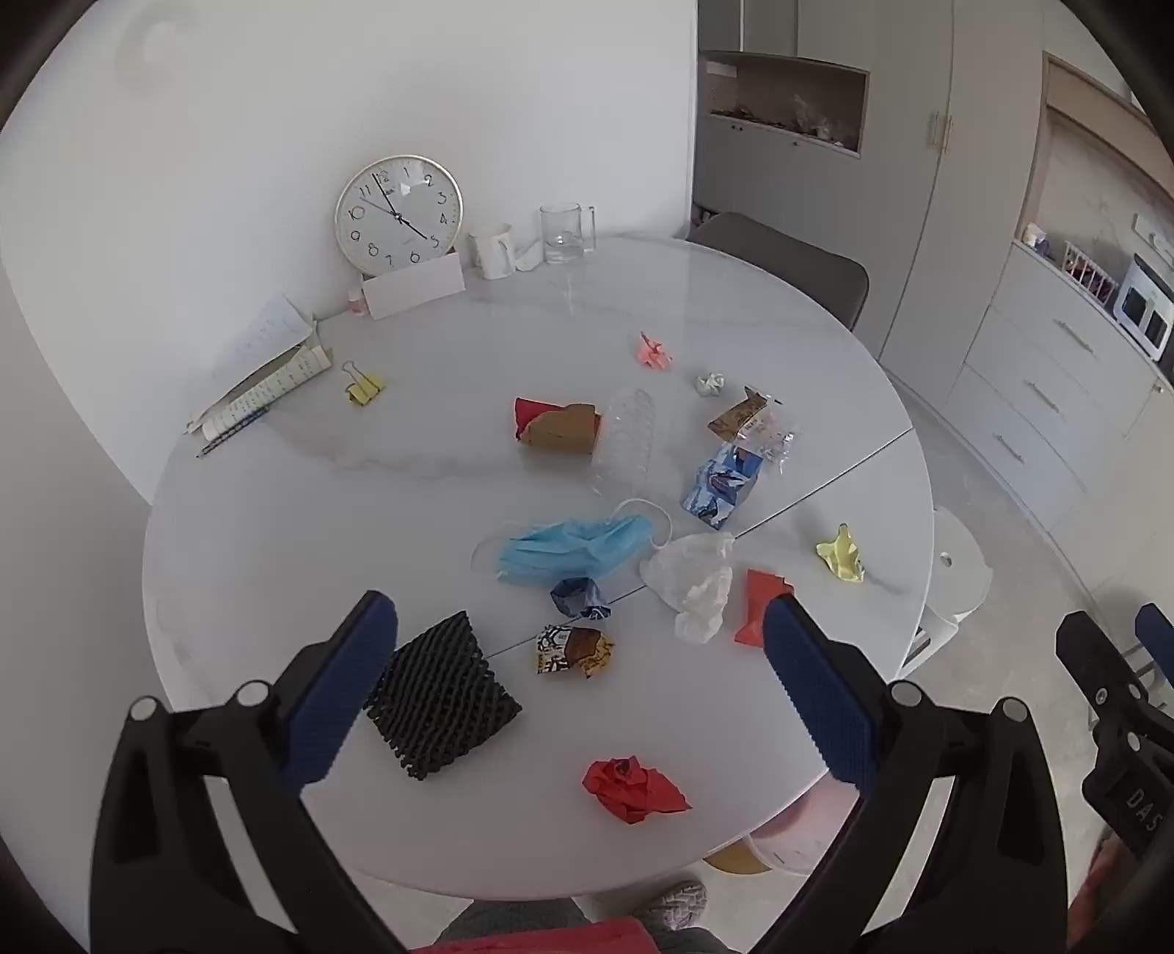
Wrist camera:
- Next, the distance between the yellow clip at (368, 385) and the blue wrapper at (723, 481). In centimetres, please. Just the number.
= 49.9
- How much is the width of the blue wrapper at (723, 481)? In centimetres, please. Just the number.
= 5.3
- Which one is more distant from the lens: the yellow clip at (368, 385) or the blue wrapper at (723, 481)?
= yellow clip
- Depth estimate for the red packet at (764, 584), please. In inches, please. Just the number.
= 15.0
